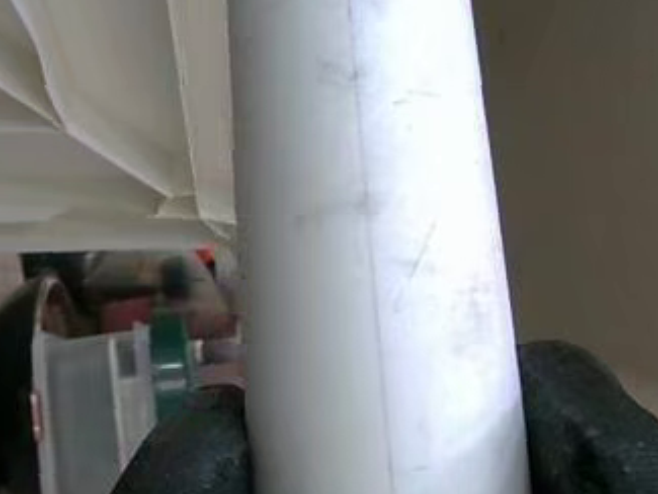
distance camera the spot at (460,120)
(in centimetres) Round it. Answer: Roughly 8 centimetres.
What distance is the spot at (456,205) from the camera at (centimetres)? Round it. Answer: Roughly 8 centimetres.
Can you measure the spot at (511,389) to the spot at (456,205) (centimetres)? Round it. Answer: Roughly 2 centimetres.
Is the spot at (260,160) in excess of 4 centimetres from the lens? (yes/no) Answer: Yes.
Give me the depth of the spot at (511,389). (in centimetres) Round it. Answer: Roughly 8 centimetres.
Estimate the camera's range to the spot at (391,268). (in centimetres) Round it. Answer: Roughly 8 centimetres.
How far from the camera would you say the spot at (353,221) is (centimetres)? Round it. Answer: Roughly 8 centimetres.
